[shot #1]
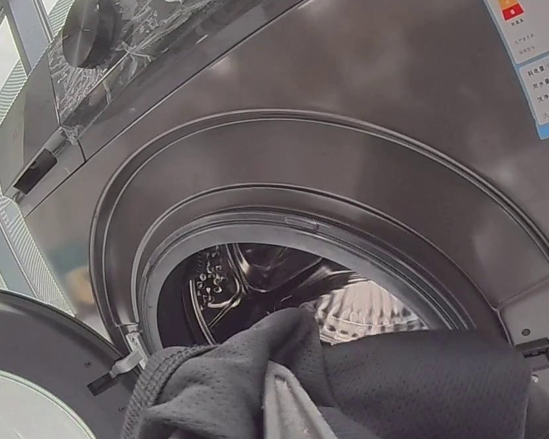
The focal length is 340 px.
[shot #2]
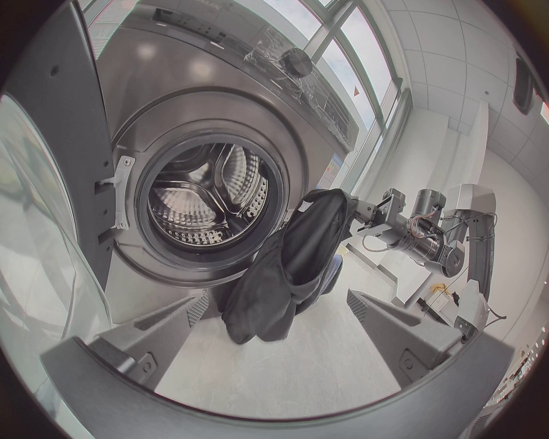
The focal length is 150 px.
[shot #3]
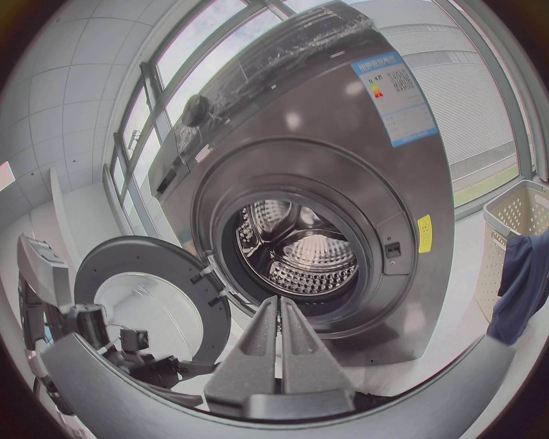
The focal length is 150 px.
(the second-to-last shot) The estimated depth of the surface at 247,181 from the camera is 24.3 inches.
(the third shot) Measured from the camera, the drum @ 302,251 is 23.3 inches away.
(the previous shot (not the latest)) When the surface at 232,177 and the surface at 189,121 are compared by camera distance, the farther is the surface at 232,177.
